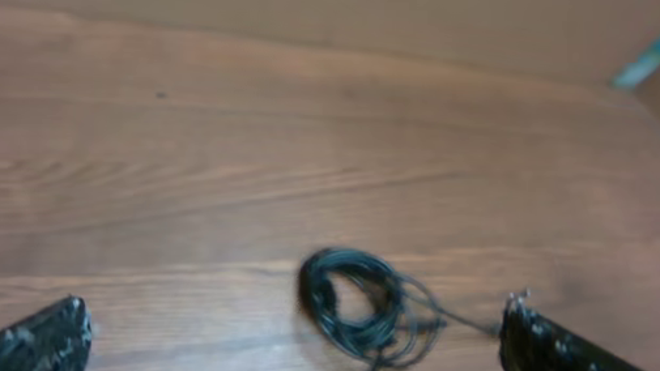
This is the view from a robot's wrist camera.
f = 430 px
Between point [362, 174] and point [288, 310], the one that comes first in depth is point [288, 310].
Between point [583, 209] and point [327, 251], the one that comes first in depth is point [327, 251].
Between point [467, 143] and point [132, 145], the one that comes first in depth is point [132, 145].
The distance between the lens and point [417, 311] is 0.446 metres.
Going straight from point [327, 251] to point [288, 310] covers 0.072 metres.
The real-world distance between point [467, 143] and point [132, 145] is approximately 0.466 metres.
